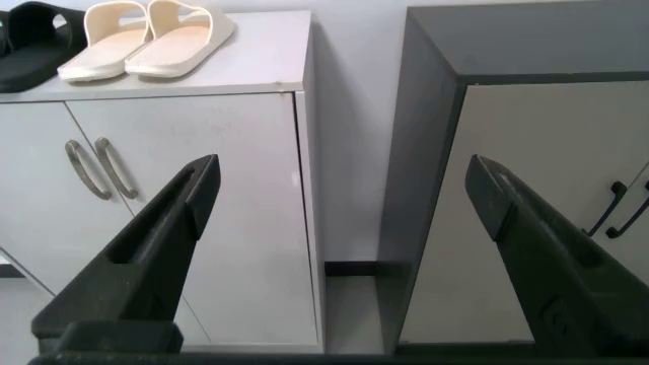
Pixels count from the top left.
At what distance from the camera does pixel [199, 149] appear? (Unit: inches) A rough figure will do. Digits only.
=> 16
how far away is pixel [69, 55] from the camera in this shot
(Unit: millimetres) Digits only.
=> 403
